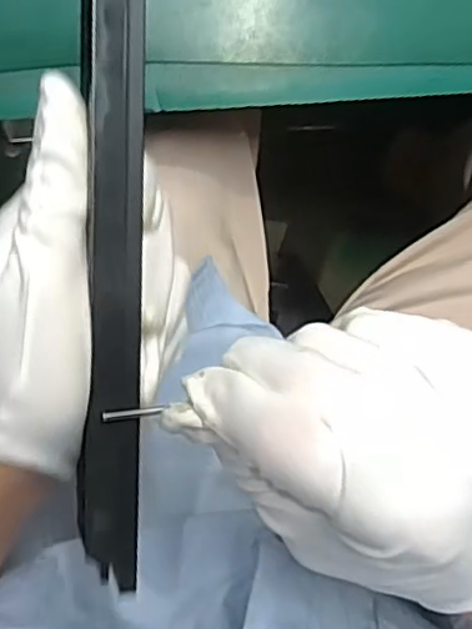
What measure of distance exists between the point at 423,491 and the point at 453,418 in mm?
24

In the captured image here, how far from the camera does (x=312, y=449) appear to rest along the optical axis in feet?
0.671

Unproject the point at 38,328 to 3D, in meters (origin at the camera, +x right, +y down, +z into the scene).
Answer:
(-0.061, 0.004, 0.214)

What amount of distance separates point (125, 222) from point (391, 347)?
91 millimetres

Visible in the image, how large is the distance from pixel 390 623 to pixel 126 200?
0.202 metres

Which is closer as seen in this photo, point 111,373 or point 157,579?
point 111,373

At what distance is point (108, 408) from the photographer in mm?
229

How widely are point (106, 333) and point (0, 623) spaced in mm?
102

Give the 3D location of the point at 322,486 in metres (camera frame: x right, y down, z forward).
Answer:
(0.022, 0.045, 0.205)

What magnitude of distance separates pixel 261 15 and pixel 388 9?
2.94 inches

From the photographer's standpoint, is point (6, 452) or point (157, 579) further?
point (157, 579)

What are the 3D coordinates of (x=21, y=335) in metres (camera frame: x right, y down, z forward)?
(-0.066, 0.006, 0.213)

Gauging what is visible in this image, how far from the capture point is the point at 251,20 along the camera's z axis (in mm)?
423

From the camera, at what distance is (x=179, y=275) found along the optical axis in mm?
263

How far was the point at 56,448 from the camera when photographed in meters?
0.230

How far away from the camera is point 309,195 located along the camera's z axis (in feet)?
3.672

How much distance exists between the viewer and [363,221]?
3.575ft

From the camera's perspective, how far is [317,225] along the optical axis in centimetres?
112.5

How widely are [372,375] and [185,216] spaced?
0.236m

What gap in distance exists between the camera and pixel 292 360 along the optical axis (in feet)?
0.720
